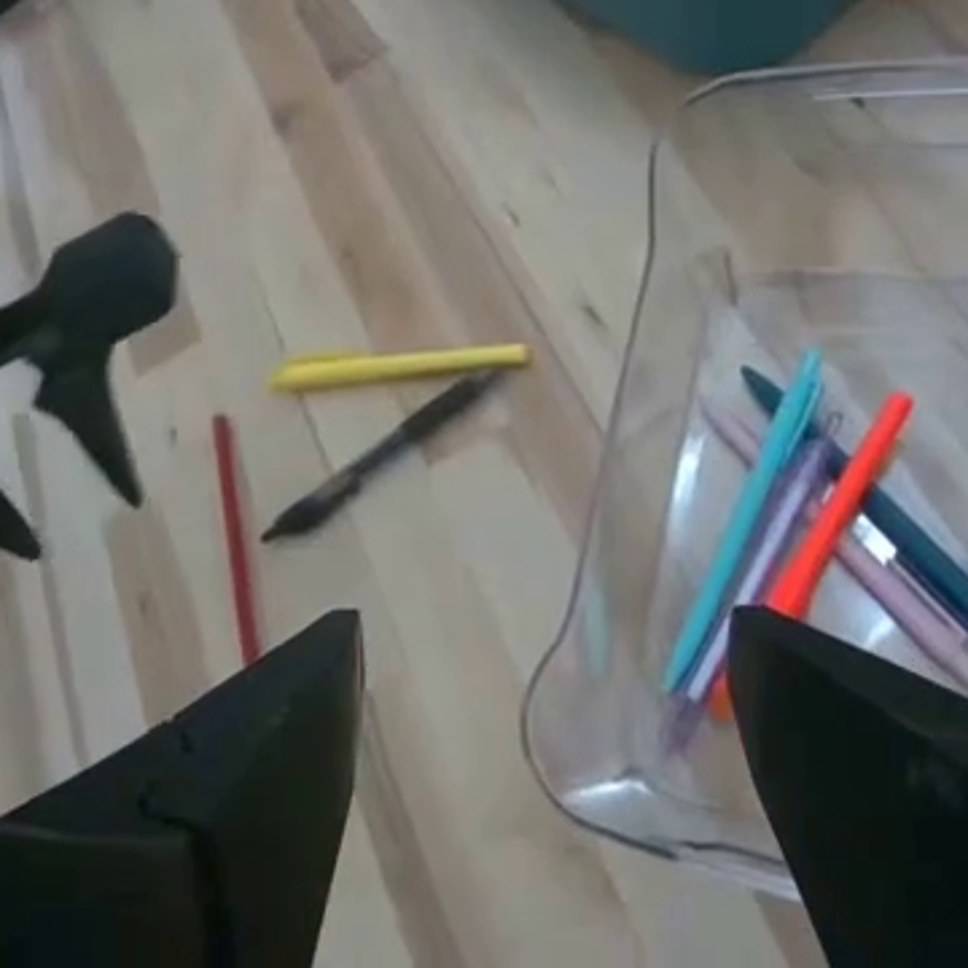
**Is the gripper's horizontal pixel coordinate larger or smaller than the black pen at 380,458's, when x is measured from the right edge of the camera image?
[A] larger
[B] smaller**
B

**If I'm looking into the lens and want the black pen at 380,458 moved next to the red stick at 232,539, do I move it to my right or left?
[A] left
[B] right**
B

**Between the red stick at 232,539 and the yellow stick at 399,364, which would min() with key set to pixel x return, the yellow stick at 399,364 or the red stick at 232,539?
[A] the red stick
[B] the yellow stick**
A

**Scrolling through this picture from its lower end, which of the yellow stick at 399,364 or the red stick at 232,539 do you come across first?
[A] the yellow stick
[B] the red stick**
B

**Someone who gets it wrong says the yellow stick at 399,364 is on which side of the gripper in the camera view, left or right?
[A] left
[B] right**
B

